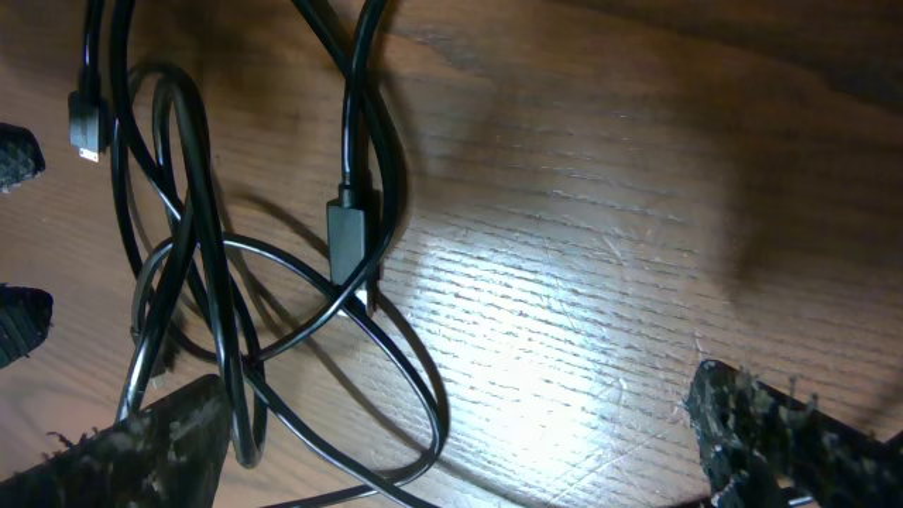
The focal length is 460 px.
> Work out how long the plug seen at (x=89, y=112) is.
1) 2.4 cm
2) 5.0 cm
1
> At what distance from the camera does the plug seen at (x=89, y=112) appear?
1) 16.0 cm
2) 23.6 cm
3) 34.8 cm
1
